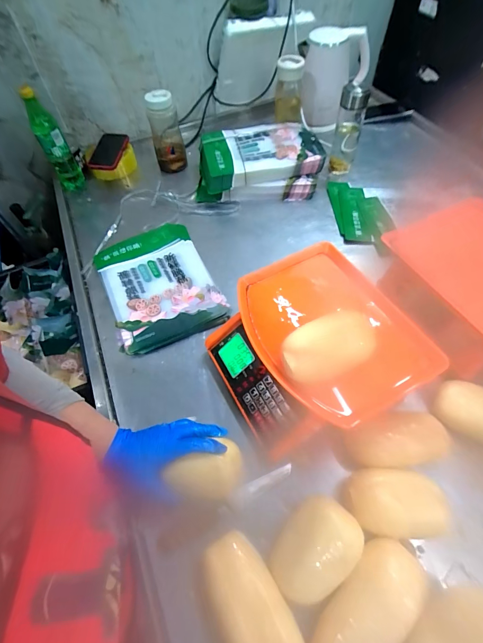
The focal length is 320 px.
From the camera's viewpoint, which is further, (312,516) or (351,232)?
(351,232)

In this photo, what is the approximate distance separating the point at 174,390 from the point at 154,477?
157mm

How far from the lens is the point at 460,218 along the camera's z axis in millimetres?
531

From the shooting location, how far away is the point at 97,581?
0.767 feet

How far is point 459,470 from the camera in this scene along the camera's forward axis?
462mm

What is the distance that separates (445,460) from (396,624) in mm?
217

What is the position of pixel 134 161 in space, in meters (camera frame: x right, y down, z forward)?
(-0.296, -0.445, 0.887)

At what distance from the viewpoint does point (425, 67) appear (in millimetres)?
983

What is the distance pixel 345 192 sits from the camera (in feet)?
2.701

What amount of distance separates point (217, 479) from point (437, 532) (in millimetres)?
283

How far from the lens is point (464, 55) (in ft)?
2.975

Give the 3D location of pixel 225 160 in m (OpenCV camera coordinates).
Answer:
(-0.041, -0.412, 0.819)

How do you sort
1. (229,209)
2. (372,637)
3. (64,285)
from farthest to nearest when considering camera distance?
(229,209) → (64,285) → (372,637)

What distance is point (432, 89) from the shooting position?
3.324 ft

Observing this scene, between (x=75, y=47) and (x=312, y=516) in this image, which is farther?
(x=75, y=47)

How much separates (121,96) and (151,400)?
85.0 cm

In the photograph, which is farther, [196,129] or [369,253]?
[196,129]

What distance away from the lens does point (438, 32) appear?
0.909 metres

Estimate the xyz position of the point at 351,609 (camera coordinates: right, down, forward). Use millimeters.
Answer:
(127, 333, 369)

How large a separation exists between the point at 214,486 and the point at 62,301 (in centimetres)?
50.2

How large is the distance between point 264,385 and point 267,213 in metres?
0.497

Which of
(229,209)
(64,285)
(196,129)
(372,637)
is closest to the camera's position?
(372,637)

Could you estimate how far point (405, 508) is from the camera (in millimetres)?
401
